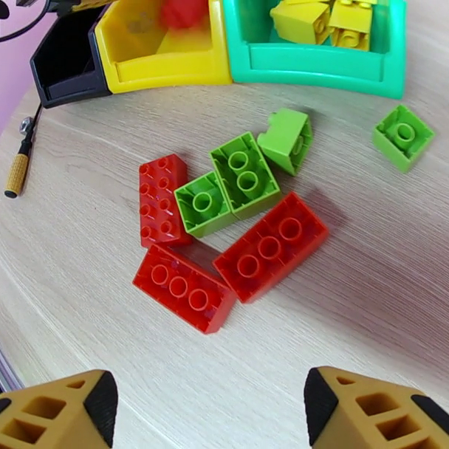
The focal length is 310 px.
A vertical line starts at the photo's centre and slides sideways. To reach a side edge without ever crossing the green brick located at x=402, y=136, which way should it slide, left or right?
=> Left.
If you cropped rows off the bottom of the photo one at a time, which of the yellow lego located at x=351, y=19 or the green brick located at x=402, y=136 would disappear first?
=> The green brick.
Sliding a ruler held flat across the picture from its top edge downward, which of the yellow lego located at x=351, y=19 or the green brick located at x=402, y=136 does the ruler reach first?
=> The yellow lego.
